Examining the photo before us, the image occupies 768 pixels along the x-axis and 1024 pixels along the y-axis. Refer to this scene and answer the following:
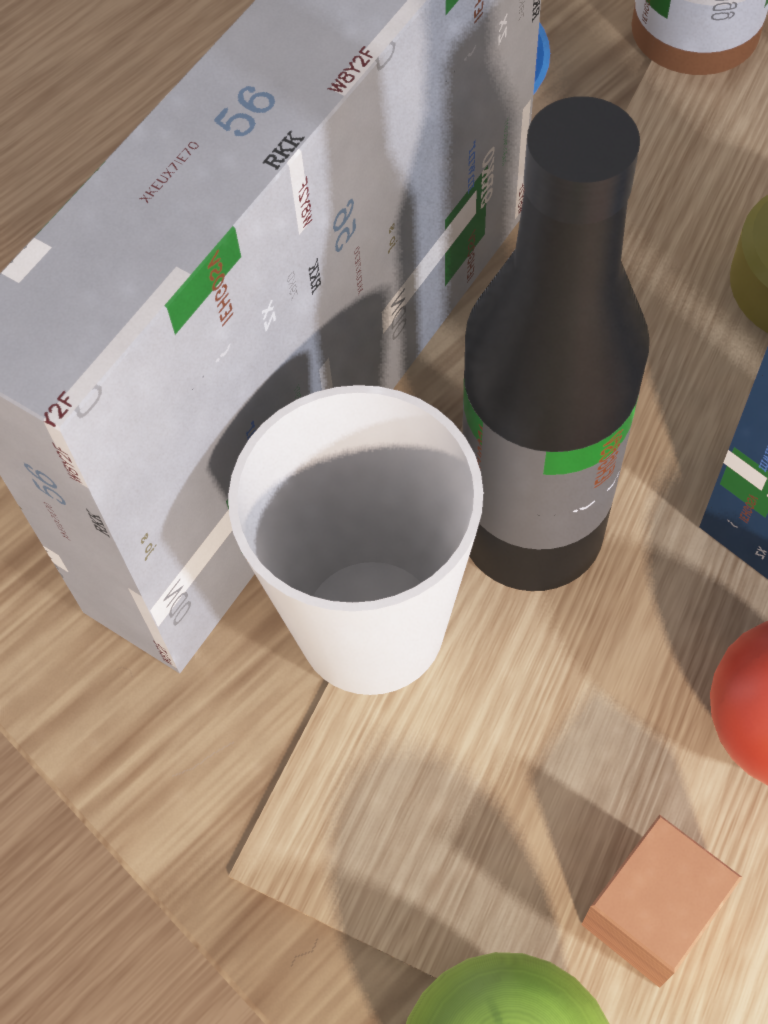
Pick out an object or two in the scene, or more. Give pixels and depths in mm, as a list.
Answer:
- block (660, 901): 460 mm
- cup (359, 529): 537 mm

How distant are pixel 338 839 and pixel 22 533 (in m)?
0.190

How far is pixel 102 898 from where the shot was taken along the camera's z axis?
1178mm

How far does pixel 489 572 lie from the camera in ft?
1.815

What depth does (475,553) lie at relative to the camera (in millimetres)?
551

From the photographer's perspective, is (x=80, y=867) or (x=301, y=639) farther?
(x=80, y=867)

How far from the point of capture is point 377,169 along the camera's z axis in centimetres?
47.3

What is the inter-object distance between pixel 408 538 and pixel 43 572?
0.514ft

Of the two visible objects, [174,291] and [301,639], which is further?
[301,639]

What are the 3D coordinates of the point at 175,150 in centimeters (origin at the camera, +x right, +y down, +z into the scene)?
(-6.4, -11.1, 41.8)

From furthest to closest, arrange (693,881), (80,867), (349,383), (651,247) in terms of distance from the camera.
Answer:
(80,867), (651,247), (349,383), (693,881)

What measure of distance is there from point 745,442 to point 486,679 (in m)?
0.136

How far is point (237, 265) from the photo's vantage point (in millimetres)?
417

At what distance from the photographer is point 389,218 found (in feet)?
1.652

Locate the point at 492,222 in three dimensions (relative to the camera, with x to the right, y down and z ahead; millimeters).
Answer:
(49, -130, 609)

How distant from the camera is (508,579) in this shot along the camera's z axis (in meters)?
0.548

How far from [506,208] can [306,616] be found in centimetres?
25.5

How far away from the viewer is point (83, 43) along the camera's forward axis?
1.643 metres
